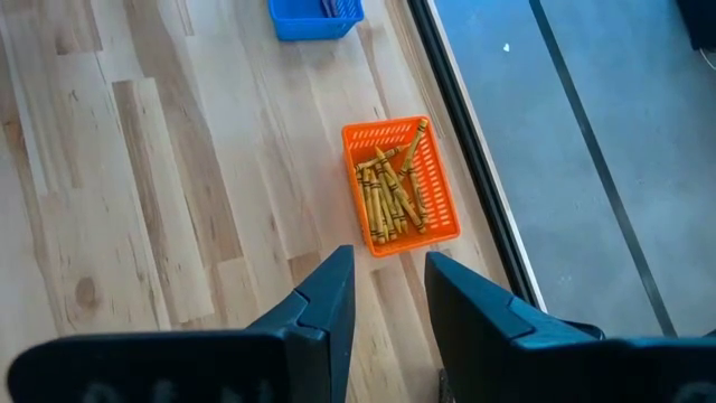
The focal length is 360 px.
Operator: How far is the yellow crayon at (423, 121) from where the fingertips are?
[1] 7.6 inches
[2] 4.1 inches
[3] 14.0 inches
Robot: 3
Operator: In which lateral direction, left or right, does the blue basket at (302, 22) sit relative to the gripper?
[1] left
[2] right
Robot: 1
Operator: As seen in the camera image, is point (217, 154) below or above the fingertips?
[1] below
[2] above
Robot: 2
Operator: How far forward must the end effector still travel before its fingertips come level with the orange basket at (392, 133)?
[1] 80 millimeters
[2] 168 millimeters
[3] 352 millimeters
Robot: 3
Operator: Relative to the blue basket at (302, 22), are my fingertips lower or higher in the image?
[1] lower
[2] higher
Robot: 1
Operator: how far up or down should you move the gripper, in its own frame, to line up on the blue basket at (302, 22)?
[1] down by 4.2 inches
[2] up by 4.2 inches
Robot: 2
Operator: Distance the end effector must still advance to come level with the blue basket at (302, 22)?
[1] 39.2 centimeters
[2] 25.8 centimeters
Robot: 1
